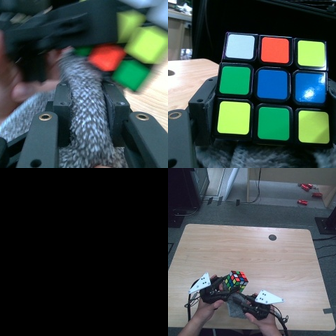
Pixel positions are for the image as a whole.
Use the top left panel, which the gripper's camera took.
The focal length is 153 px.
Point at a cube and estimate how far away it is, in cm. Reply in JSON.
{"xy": [130, 45], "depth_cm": 7.8}
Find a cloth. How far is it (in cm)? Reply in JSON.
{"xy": [89, 119], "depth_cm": 7.4}
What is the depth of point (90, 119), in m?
0.07
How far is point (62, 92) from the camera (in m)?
0.09
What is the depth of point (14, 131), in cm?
9.0
